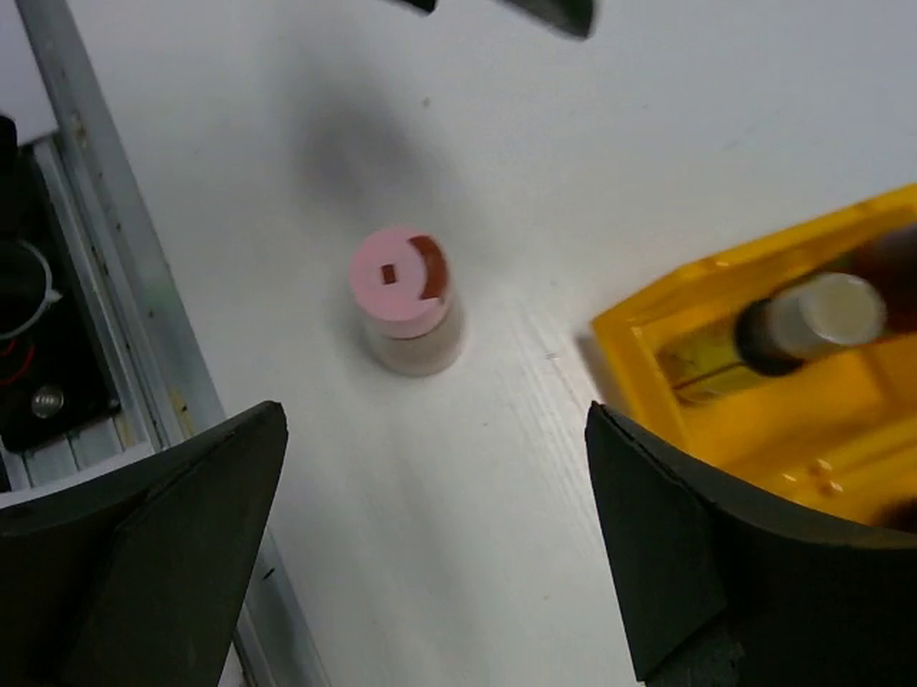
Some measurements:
By how much should the gripper move forward to bring its tips level with the yellow tray at [854, 450]?
A. 10 cm B. 5 cm C. 15 cm D. 7 cm
B.
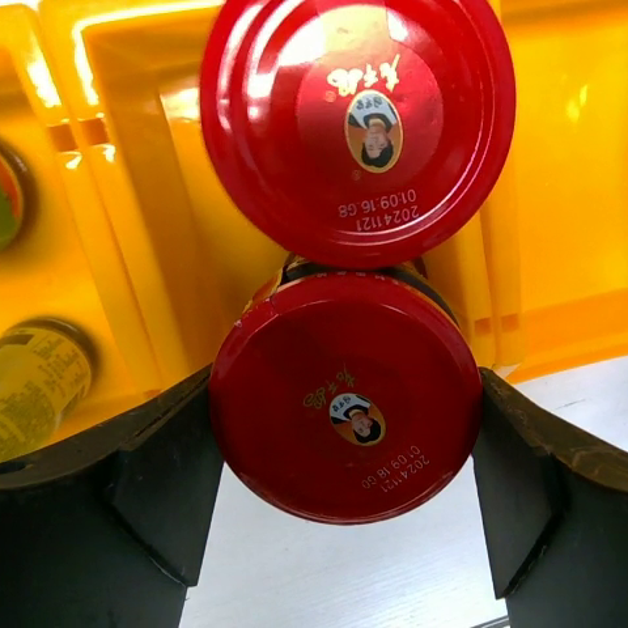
By how much should the gripper move forward to bring its tips level with the yellow tray at [627, 234]?
A. 7 cm B. 3 cm C. 12 cm
C.
